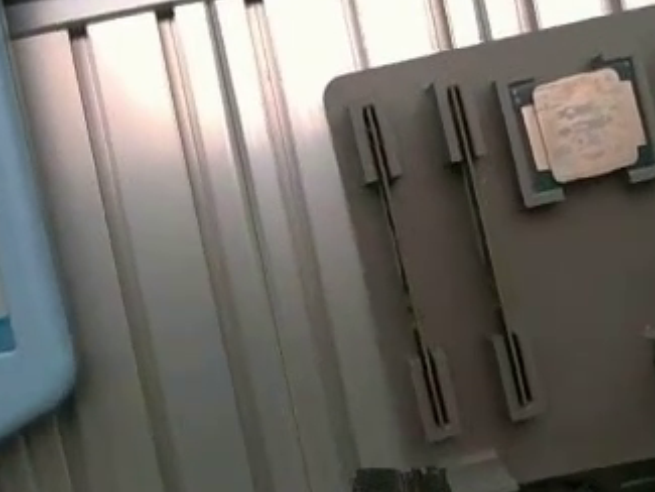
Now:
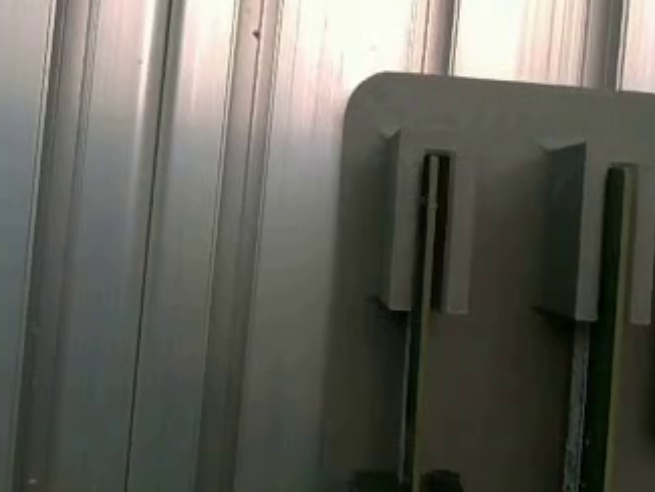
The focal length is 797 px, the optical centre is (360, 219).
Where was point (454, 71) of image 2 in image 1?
[370, 65]
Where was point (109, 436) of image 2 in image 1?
[260, 291]
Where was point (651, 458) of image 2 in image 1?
[523, 223]
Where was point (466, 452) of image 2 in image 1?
[431, 246]
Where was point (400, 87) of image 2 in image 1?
[344, 82]
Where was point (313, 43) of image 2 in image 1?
[297, 74]
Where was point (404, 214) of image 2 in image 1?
[361, 139]
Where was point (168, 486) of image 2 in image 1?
[294, 306]
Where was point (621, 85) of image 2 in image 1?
[455, 46]
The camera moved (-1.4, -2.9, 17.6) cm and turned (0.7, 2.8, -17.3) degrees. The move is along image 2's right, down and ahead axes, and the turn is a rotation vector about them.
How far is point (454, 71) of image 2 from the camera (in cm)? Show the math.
Match in image 1: (370, 65)
Lens distortion: small
Without the rotation = (370, 65) rotated by (-0.7, -2.8, 17.3) degrees = (375, 79)
Parallax in x = 375 - 454 = -79 px
Pixels from centre = 375 - 360 = 15 px
Depth = (focal length * move right - pixels from centre * move ahead) / parallax = (797 * (-1.4) - 15 * 17.6) / (-79) = (-1115.8 - 264) / (-79) = -1379.8 / (-79) = 17.5 cm
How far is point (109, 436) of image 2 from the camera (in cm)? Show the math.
Match in image 1: (260, 291)
Lens distortion: small
Without the rotation = (260, 291) rotated by (-0.7, -2.8, 17.3) degrees = (202, 262)
Parallax in y = 262 - 436 = -174 px
Pixels from centre = 262 - 219 = 43 px
Depth = (focal length * move down - pixels from centre * move ahead) / parallax = (797 * (-2.9) - 43 * 17.6) / (-174) = (-2311.3 - 756.8) / (-174) = -3068.1 / (-174) = 17.6 cm
